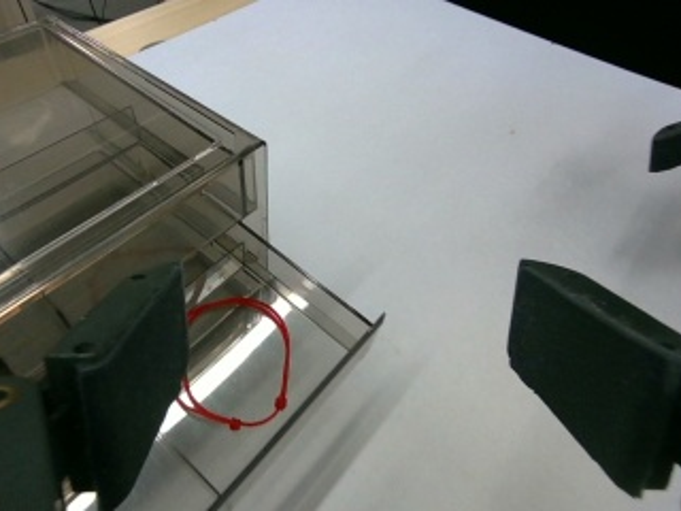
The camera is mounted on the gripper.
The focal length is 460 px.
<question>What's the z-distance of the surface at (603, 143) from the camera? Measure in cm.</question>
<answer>About 37.0 centimeters</answer>
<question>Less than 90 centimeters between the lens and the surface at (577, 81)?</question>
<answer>Yes</answer>
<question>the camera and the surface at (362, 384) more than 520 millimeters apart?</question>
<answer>No</answer>
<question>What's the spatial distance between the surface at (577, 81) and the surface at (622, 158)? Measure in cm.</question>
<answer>About 10.9 centimeters</answer>
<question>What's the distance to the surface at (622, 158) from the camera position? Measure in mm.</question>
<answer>About 360 millimeters</answer>
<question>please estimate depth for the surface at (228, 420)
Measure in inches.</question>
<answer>About 8.2 inches</answer>
